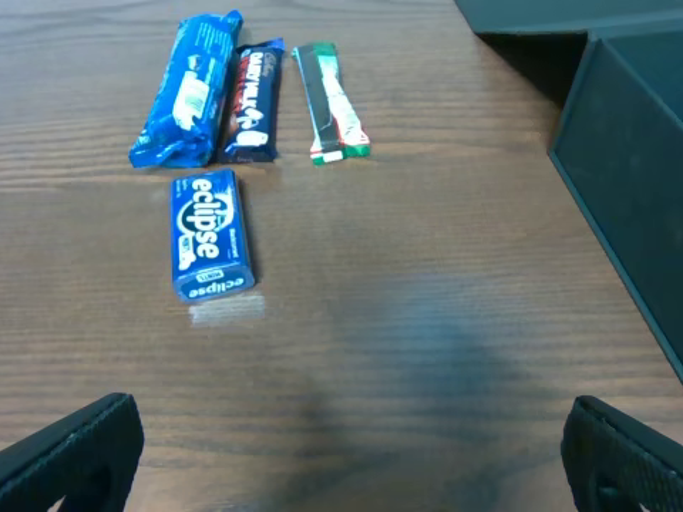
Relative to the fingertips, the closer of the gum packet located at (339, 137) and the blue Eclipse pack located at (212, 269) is the blue Eclipse pack.
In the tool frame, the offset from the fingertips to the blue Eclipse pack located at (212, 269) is 6.8 cm left, 3.6 cm down and 13.6 cm forward.
